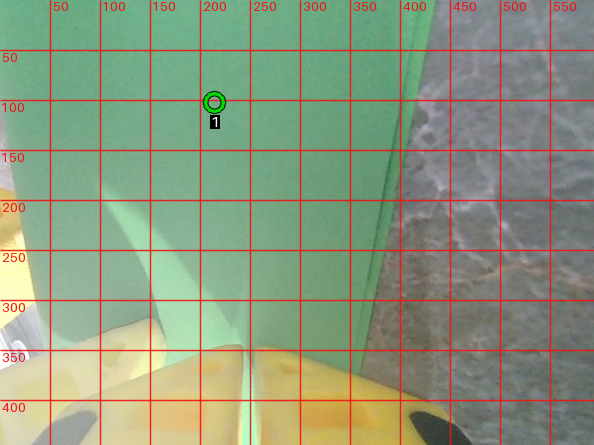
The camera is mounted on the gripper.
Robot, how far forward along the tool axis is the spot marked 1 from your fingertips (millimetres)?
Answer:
6 millimetres
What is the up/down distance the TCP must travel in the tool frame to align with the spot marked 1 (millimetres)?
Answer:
up 55 millimetres
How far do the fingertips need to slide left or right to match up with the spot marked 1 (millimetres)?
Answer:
left 7 millimetres
